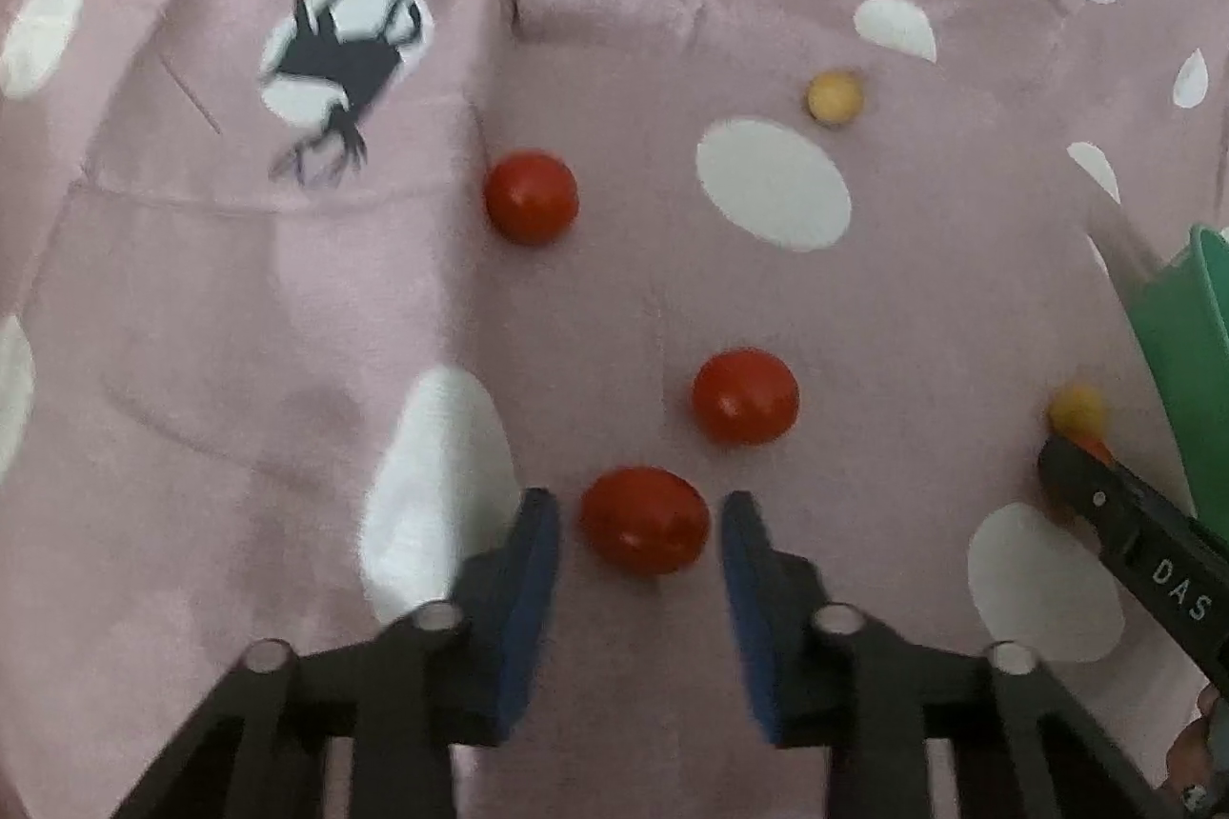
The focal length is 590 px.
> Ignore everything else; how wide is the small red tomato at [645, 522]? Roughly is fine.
3 cm.
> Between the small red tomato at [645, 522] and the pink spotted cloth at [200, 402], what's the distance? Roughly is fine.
13 cm.
